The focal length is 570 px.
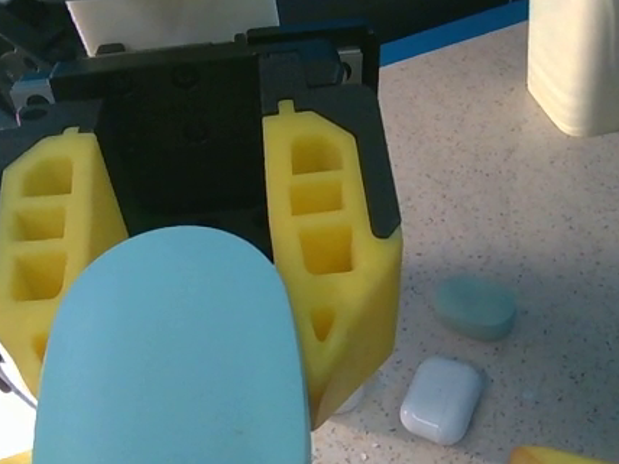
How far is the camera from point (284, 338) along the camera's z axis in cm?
8.6

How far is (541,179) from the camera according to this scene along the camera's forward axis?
52.3 cm

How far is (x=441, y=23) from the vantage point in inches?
30.39

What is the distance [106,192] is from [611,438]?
0.36 metres

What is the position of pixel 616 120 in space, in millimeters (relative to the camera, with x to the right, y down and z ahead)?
(280, -101, 536)

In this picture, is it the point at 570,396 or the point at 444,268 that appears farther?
the point at 444,268

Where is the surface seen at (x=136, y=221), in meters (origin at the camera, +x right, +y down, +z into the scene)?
(-0.049, -0.003, 0.160)

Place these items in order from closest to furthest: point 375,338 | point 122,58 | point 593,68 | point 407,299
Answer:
point 375,338
point 122,58
point 407,299
point 593,68

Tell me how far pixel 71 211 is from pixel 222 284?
0.135 feet

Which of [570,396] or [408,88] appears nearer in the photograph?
[570,396]

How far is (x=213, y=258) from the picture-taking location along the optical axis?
0.10 m

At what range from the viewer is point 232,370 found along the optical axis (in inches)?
3.24

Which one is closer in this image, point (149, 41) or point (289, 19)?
point (149, 41)

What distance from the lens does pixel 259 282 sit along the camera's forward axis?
9.2 centimetres

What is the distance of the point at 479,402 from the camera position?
0.39m

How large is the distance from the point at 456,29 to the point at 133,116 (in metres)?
0.68

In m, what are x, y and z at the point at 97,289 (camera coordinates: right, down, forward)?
(-0.035, 0.010, 0.091)

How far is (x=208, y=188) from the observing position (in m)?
0.16

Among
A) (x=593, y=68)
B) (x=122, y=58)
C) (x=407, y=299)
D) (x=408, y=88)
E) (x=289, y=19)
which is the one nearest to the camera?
(x=122, y=58)

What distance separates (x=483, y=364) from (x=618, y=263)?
138 millimetres

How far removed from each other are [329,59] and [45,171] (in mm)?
69

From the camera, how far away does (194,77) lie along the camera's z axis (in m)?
0.14

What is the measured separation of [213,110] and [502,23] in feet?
2.21
